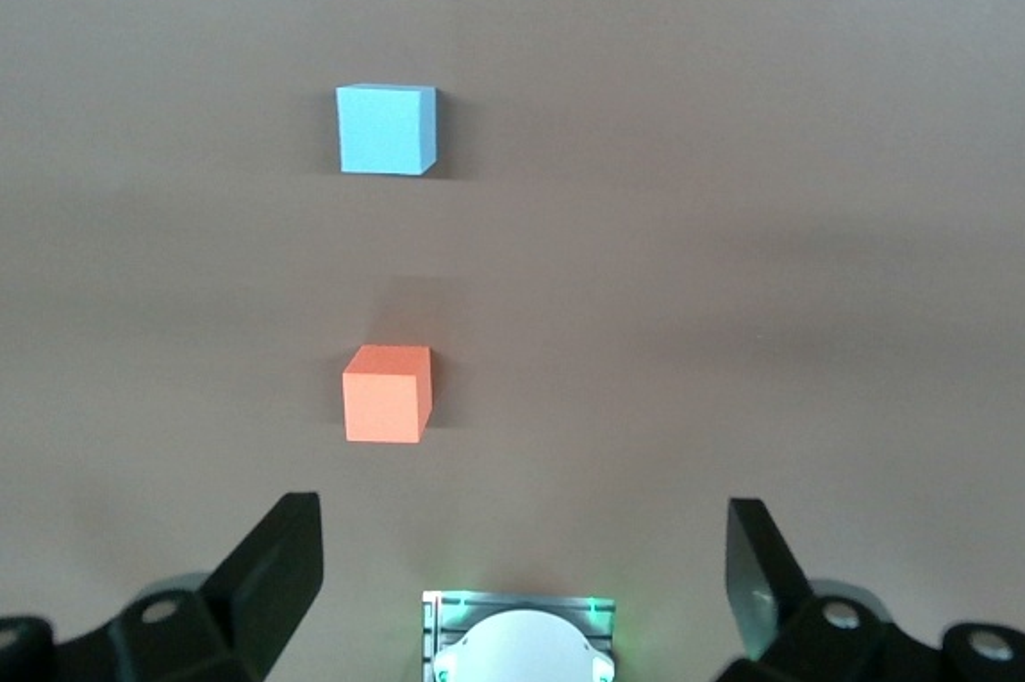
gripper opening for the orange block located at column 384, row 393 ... 76 mm
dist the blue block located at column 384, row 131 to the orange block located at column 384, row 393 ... 215 mm
